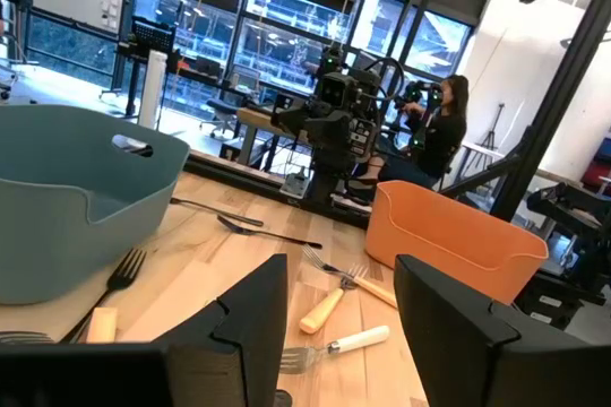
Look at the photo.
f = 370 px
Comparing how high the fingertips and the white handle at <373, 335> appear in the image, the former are higher.
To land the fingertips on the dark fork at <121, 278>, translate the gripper 8 inches to the left, 5 inches down and 9 inches forward.
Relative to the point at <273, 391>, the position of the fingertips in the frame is higher.
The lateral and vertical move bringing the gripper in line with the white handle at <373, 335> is 2 inches to the right and 8 inches down.
